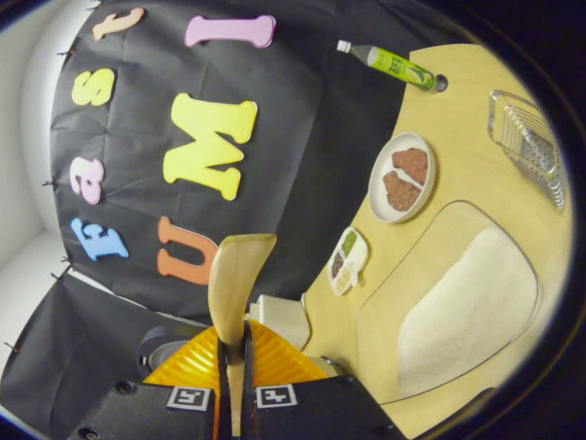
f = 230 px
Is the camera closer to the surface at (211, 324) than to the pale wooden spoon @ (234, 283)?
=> no
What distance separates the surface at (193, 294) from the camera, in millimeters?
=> about 899 mm
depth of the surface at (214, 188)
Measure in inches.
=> about 27.9 in
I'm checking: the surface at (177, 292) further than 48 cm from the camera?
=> yes
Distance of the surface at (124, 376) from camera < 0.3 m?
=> no
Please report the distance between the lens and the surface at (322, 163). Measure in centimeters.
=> about 65.5 cm
